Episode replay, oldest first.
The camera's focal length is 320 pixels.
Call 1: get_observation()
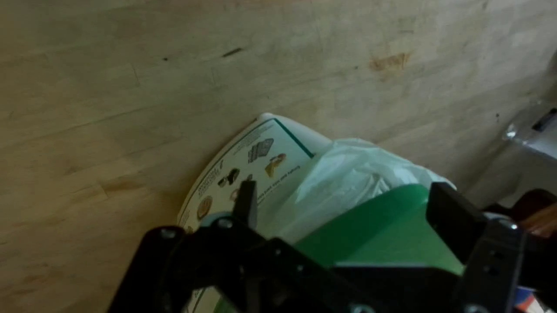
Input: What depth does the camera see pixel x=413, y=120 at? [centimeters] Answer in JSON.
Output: {"answer_cm": 51.3}
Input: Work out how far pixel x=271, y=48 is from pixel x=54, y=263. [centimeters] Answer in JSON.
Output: {"answer_cm": 35.4}
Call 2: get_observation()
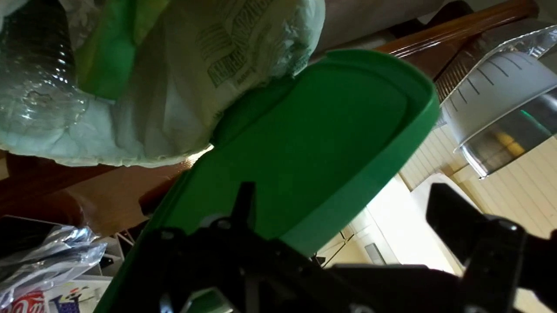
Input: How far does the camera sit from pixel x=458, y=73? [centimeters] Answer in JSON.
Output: {"answer_cm": 66.7}
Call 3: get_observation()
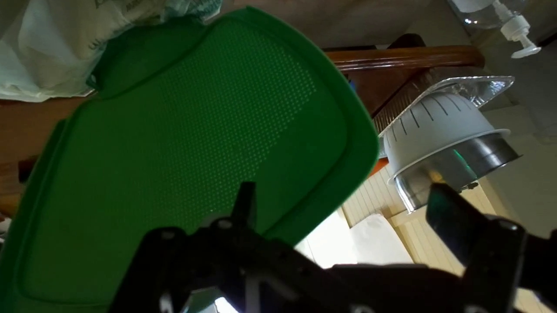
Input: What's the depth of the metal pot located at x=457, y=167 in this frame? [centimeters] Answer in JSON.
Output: {"answer_cm": 61.8}
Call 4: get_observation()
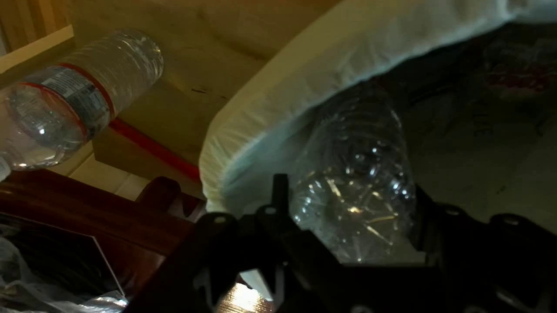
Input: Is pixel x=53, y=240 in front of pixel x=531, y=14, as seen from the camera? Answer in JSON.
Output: {"answer": false}
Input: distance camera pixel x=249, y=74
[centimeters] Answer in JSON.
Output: {"answer_cm": 34.3}
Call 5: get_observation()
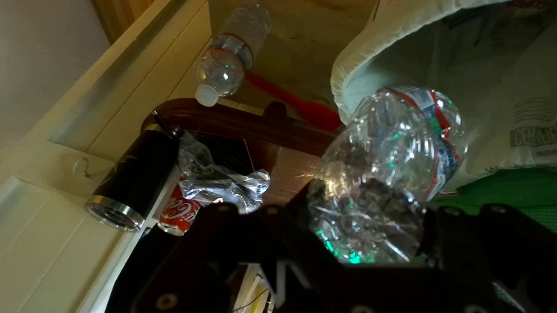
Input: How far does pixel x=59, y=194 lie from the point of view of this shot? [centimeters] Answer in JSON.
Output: {"answer_cm": 60.1}
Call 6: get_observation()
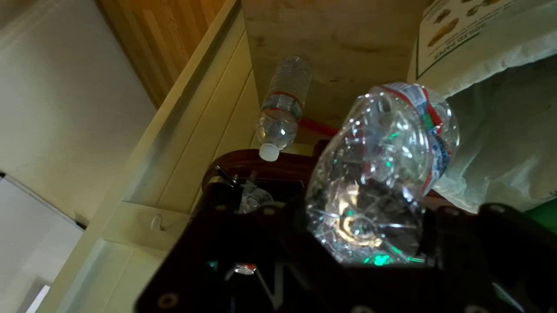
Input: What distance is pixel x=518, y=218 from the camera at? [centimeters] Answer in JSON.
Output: {"answer_cm": 11.7}
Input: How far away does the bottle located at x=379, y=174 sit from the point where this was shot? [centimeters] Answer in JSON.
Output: {"answer_cm": 14.1}
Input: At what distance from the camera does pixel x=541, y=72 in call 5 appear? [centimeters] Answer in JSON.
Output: {"answer_cm": 31.1}
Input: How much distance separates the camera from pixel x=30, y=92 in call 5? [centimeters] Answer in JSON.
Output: {"answer_cm": 154.3}
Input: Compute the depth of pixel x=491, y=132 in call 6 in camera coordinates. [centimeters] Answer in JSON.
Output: {"answer_cm": 39.3}
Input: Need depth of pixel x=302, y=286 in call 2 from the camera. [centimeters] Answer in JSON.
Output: {"answer_cm": 7.8}
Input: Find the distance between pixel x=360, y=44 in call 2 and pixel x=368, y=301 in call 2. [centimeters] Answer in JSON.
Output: {"answer_cm": 77.1}
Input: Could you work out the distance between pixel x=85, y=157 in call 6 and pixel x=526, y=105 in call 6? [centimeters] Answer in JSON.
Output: {"answer_cm": 188.0}
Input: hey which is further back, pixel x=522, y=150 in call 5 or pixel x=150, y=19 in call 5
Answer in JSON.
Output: {"answer": "pixel x=150, y=19 in call 5"}
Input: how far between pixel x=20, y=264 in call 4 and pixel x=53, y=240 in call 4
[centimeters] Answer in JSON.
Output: {"answer_cm": 3.2}
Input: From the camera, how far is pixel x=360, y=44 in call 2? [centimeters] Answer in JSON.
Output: {"answer_cm": 76.0}
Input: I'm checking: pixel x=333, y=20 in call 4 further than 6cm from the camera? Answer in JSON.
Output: {"answer": true}
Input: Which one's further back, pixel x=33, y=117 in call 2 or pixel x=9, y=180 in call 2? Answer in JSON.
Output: {"answer": "pixel x=9, y=180 in call 2"}
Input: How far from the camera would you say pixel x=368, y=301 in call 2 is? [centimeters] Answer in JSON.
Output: {"answer_cm": 7.2}
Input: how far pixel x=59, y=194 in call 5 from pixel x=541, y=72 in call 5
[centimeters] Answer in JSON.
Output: {"answer_cm": 74.6}
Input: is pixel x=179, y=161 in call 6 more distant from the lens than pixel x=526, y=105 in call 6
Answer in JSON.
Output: {"answer": true}
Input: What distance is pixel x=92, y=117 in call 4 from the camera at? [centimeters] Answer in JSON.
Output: {"answer_cm": 25.7}
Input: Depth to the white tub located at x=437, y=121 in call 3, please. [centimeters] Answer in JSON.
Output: {"answer_cm": 62.8}
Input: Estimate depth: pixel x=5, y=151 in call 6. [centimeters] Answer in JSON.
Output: {"answer_cm": 131.7}
